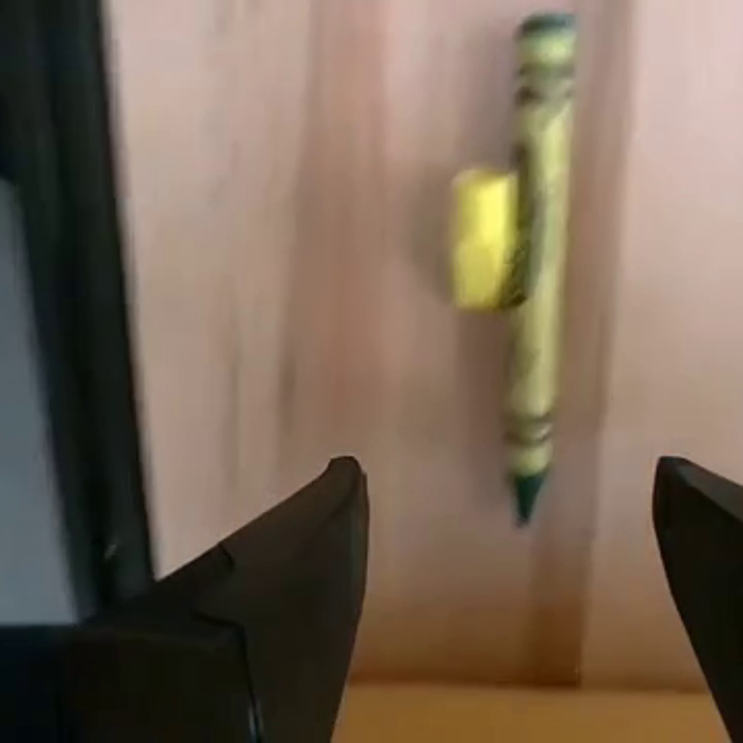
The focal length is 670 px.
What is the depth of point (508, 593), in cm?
14.0
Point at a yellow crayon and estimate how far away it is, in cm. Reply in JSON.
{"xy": [535, 279], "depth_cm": 11.9}
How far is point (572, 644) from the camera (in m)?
0.141
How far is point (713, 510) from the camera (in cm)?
8.5
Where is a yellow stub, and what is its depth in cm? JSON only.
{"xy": [483, 186], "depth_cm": 11.3}
